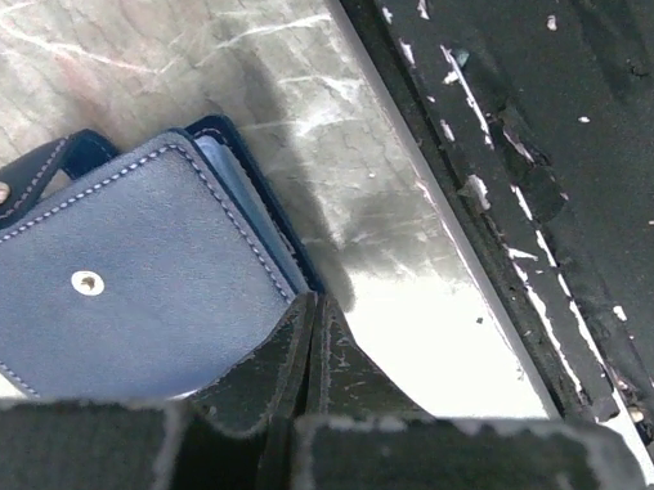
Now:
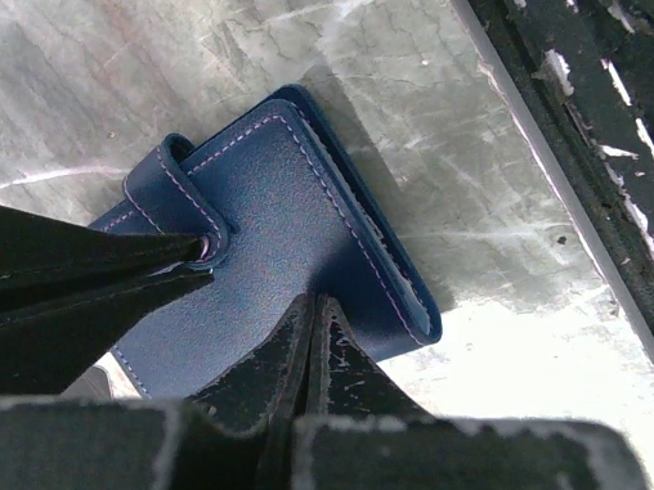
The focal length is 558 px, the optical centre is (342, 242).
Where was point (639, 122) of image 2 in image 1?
[538, 233]
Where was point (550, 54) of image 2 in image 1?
[472, 178]
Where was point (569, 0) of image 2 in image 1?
[487, 140]
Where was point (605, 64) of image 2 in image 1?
[513, 189]
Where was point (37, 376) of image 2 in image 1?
moved
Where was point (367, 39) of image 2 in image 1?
[323, 152]
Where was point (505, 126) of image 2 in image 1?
[436, 229]
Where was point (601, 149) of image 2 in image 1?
[510, 252]
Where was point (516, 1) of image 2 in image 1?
[447, 136]
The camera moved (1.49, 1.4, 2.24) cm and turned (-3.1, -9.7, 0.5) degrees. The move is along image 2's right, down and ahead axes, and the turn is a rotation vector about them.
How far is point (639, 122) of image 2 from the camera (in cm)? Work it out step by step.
Same point in image 1: (538, 233)
Lens distortion: small
With the camera's turn undone = (538, 233) rotated by (3.1, 9.7, -0.5) degrees = (652, 198)
Parallax in y = 198 - 122 = 76 px
Pixels from centre = 198 - 242 = -44 px
Depth = (focal length * move down - pixels from centre * move ahead) / parallax = (558 * 1.4 - (-44) * 2.24) / 76 = (781.2 - (-98.56)) / 76 = 879.76 / 76 = 11.6 cm
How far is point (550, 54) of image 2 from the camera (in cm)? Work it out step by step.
Same point in image 1: (472, 178)
Lens distortion: small
With the camera's turn undone = (472, 178) rotated by (3.1, 9.7, -0.5) degrees = (578, 141)
Parallax in y = 141 - 54 = 87 px
Pixels from centre = 141 - 242 = -101 px
Depth = (focal length * move down - pixels from centre * move ahead) / parallax = (558 * 1.4 - (-101) * 2.24) / 87 = (781.2 - (-226.24)) / 87 = 1007.44 / 87 = 11.6 cm
